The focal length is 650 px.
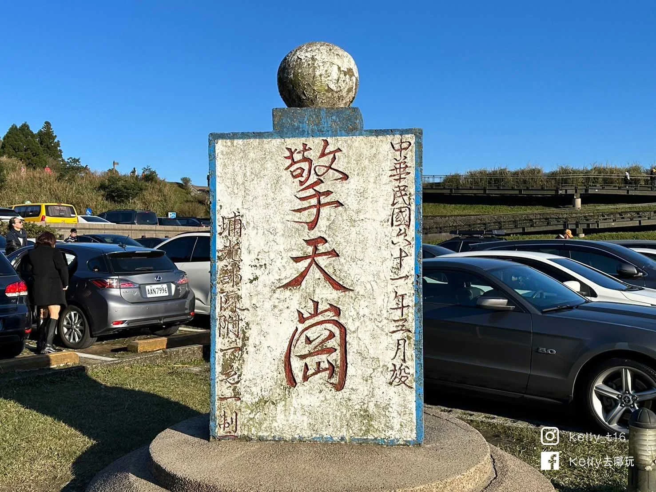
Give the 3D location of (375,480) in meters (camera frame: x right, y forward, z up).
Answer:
(0.25, 3.47, -1.24)

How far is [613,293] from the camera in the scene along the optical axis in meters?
8.06

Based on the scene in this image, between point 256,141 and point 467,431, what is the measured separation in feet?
7.78

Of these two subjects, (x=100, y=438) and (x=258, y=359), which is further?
(x=100, y=438)

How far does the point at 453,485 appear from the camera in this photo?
3.53m

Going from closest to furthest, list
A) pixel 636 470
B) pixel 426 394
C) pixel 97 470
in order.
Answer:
1. pixel 636 470
2. pixel 97 470
3. pixel 426 394

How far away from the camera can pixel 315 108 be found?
417 centimetres

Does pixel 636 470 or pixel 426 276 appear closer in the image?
pixel 636 470

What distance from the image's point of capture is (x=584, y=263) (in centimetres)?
1041

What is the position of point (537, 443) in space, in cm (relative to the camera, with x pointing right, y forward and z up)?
(170, 531, -160)

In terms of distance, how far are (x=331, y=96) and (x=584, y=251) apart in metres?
7.44

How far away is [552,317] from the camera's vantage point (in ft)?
19.9

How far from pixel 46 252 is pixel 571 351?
630 centimetres

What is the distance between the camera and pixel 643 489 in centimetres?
378

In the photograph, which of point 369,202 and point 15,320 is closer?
point 369,202

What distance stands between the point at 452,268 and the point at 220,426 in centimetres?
365

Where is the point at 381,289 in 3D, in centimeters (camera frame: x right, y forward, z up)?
(33, 401, -27)

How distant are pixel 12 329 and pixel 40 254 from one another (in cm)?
109

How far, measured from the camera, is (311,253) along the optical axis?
407 centimetres

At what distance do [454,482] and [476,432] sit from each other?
902 millimetres

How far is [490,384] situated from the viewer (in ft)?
20.4

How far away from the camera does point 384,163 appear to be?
4035mm

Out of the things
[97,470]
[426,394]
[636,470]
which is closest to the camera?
[636,470]
